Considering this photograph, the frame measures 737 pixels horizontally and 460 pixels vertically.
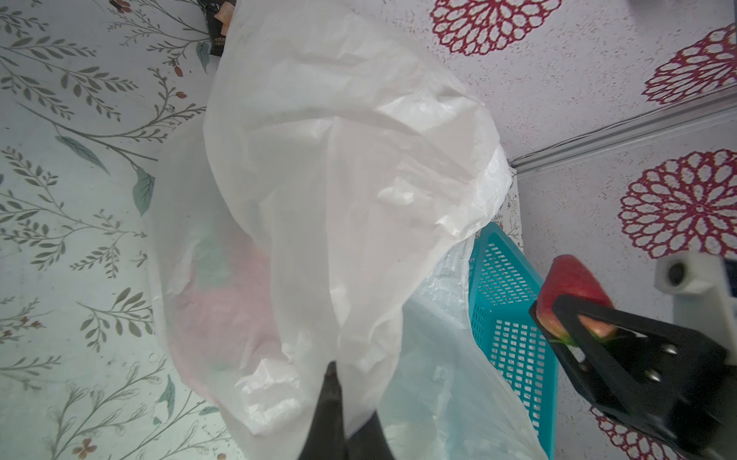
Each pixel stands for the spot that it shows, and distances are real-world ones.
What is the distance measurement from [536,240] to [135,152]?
83.8 centimetres

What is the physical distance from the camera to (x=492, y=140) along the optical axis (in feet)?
0.419

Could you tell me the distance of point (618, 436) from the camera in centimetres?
52.2

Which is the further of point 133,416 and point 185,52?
point 185,52

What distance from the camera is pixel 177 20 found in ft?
0.896

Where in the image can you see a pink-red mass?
(223,318)

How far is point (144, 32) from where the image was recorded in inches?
10.03

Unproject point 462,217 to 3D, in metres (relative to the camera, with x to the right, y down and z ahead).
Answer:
(0.047, -0.004, 0.113)

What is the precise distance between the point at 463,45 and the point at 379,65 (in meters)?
0.390

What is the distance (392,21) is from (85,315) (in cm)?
47.3

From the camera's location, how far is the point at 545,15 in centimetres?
36.3

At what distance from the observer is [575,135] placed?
0.597 m

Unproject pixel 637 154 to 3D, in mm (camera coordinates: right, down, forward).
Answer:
(626, -152, 566)

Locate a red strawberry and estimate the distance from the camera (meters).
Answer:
(570, 290), 0.209 meters

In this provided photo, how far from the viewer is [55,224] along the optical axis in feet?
0.658

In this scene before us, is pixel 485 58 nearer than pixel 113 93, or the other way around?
pixel 113 93

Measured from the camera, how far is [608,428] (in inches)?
21.03

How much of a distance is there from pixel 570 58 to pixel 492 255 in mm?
329

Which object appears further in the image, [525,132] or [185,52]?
[525,132]
